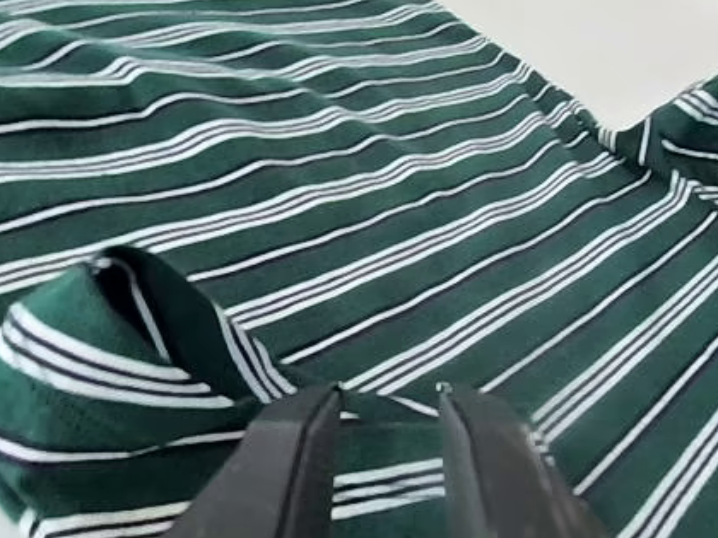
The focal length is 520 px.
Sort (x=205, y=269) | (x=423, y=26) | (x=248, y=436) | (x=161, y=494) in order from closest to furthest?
(x=248, y=436) < (x=161, y=494) < (x=205, y=269) < (x=423, y=26)

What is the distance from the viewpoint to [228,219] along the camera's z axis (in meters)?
0.190

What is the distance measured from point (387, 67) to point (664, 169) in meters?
0.164

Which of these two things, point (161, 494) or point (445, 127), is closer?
point (161, 494)

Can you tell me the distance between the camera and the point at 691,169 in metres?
0.292

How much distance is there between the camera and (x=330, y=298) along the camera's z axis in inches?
7.03

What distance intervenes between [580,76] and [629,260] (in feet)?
0.590

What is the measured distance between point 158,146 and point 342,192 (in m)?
0.071

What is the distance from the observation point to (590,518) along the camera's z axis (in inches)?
2.37

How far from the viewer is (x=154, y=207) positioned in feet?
0.608

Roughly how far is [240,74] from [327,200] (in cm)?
8.4

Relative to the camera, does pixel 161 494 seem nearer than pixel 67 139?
Yes

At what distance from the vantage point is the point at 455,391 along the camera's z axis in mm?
86

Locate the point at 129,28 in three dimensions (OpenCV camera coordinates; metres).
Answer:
(-0.105, -0.109, 0.259)

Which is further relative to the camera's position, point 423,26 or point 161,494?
point 423,26

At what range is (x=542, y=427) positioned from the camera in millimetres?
164

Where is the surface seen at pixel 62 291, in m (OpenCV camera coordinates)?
(-0.064, 0.005, 0.114)

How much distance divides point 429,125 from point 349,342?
0.149m

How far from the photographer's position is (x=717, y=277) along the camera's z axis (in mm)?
245

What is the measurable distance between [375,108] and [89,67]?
12.6 centimetres

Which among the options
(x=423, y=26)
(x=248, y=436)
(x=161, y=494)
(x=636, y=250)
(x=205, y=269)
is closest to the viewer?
(x=248, y=436)

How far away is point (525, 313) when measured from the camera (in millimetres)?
198

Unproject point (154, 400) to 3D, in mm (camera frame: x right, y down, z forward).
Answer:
(-43, 28, 108)
